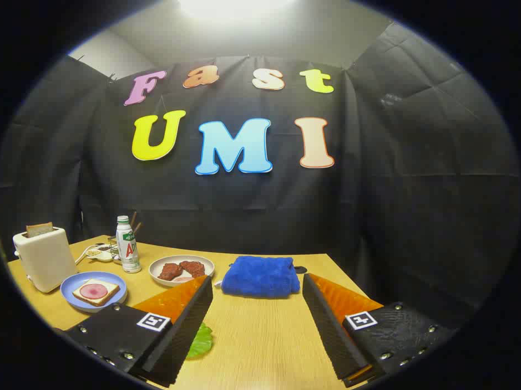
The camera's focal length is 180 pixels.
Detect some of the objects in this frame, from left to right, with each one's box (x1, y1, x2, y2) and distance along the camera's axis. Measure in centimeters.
- white bottle: [116, 215, 141, 273], 41.0 cm
- colorful foam letter: [131, 110, 186, 161], 73.7 cm
- white plate: [149, 255, 214, 286], 45.8 cm
- brown meat piece: [158, 263, 183, 281], 43.8 cm
- brown meat piece: [180, 261, 205, 278], 48.0 cm
- colorful foam letter: [183, 65, 220, 88], 73.2 cm
- colorful foam letter: [195, 118, 272, 175], 74.3 cm
- blue towel: [221, 256, 300, 298], 38.4 cm
- colorful foam letter: [252, 68, 285, 90], 72.0 cm
- colorful foam letter: [295, 117, 335, 168], 72.4 cm
- colorful foam letter: [300, 69, 334, 93], 69.3 cm

